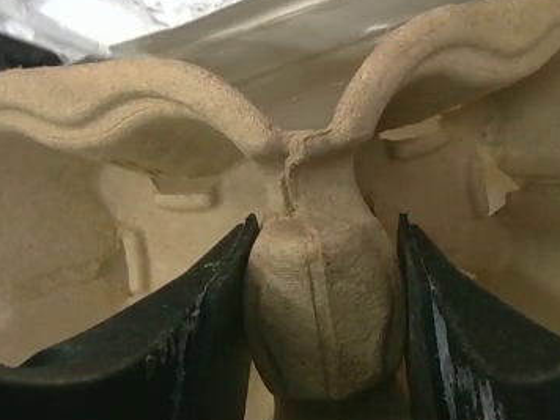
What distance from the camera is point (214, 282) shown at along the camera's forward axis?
0.355ft

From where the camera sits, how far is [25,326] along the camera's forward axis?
166 millimetres

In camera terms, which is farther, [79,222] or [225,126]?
[79,222]

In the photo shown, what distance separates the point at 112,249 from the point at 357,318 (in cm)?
8.5

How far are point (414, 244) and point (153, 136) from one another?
0.059 meters

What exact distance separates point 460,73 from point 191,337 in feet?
0.251

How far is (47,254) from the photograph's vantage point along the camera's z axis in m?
0.169

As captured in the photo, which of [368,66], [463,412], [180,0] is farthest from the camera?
[180,0]

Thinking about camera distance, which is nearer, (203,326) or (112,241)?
(203,326)

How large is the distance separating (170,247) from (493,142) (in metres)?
0.094

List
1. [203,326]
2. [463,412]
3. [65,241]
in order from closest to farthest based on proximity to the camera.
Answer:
[463,412]
[203,326]
[65,241]

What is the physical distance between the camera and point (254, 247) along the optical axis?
12.2 centimetres

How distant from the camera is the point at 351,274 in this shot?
0.381ft

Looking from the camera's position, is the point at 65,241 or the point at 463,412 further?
the point at 65,241

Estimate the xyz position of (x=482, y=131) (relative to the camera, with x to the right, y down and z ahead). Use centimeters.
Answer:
(5.6, -2.2, 16.7)

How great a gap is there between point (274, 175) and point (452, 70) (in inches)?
1.69

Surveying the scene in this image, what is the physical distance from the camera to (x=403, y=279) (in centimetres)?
12.8

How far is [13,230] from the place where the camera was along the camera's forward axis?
163 millimetres

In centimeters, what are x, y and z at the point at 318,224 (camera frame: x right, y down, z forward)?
(0.7, 0.3, 11.5)

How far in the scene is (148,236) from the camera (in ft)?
0.572

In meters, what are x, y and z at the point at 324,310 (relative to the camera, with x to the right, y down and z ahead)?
(0.009, 0.019, 0.116)

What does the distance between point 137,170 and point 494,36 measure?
8.7 cm

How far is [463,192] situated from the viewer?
6.67 inches
